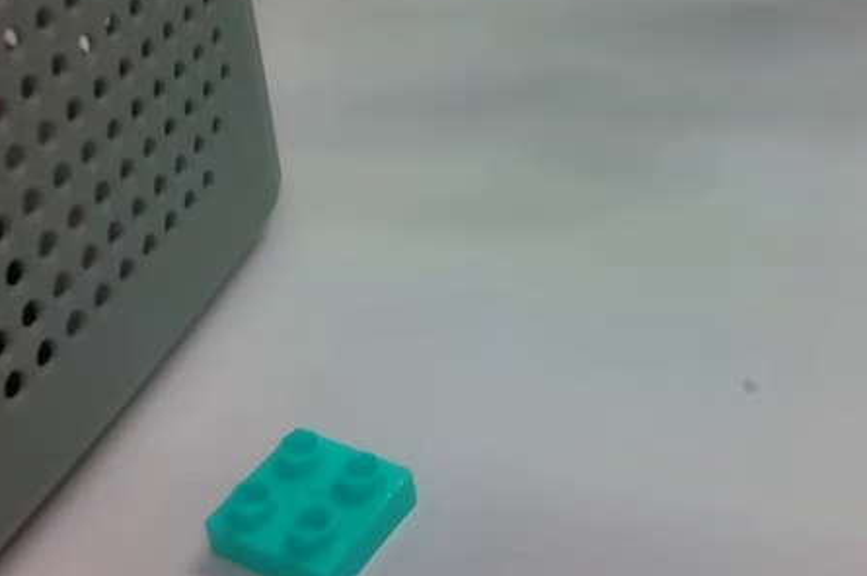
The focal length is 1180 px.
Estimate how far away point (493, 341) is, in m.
0.300
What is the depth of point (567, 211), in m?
0.348
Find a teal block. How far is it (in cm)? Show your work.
Location: (318, 506)
Endpoints: (260, 573), (361, 452)
Size in the image = √((361 − 260)² + (573 − 452)²) = 158 px
Real size ≈ 3.2 cm
Distance from the camera = focal length × real size ÷ size in the image = 1180 × 3.2 ÷ 158 = 23.9 cm
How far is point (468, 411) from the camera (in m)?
0.280
